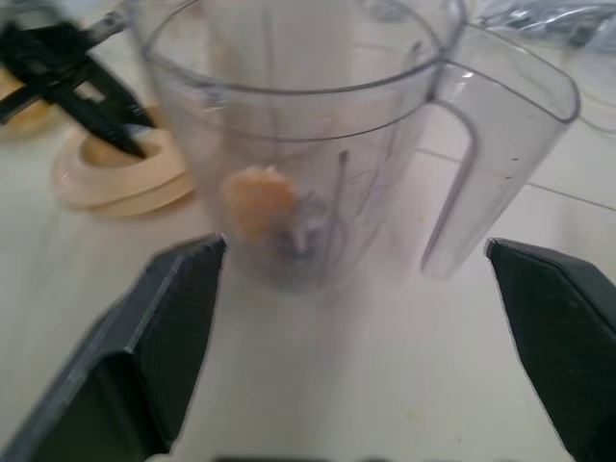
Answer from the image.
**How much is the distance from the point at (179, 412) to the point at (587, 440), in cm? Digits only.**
7.2

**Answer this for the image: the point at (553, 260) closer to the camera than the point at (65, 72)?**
Yes.

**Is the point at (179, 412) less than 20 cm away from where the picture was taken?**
Yes.

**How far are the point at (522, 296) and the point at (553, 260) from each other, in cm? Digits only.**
1.2

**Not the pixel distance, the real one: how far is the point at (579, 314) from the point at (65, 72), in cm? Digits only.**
31.1

